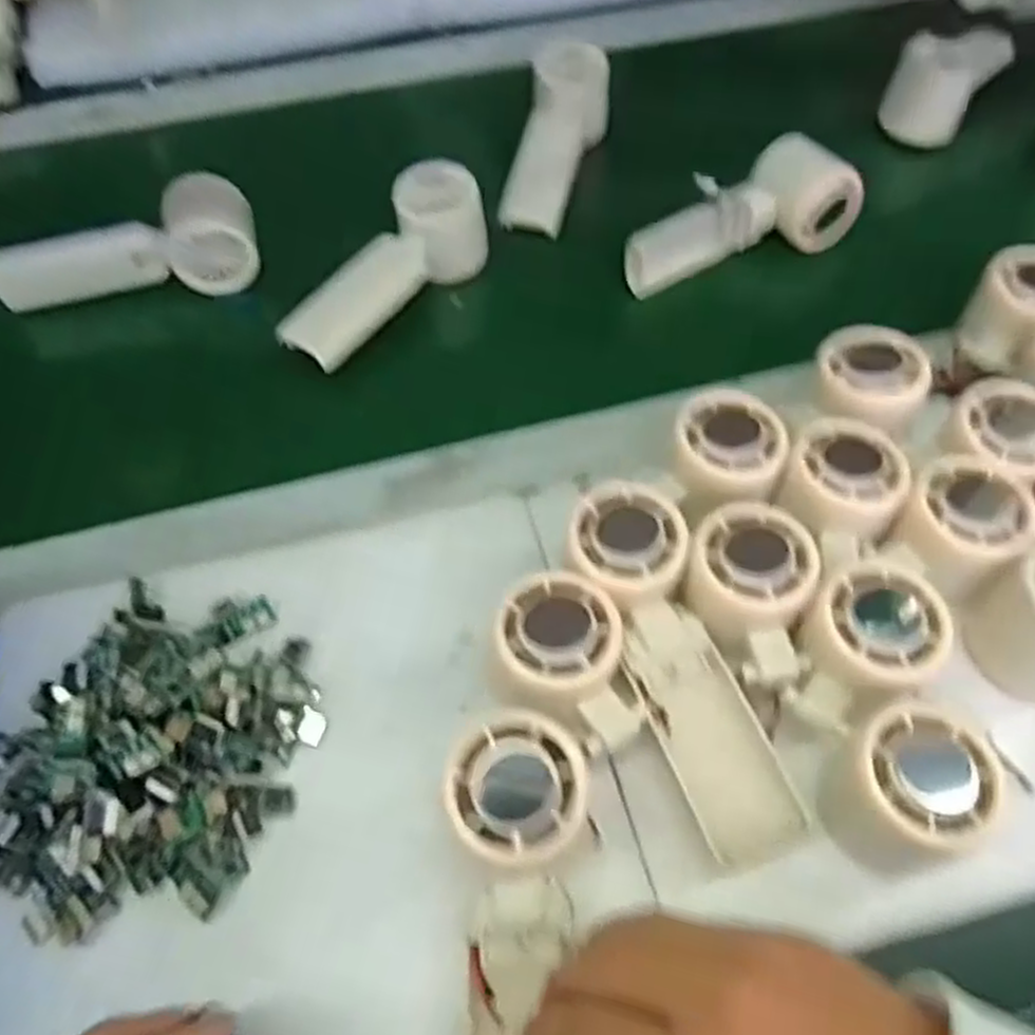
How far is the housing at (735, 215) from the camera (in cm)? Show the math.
Endpoints: (624, 249), (864, 186)
Actual size ≈ 16.6 cm
Size in pixels = √((864 − 624)² + (249 − 186)²) = 248 px
Focal length ≈ 840 px
Depth = focal length × actual size / size in pixels = 840 × 16.6 / 248 = 56.2 cm
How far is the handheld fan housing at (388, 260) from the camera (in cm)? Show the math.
Endpoints: (474, 177), (320, 368)
Actual size ≈ 15.7 cm
Size in pixels = √((474 − 320)² + (368 − 177)²) = 245 px
Depth = focal length × actual size / size in pixels = 840 × 15.7 / 245 = 53.8 cm
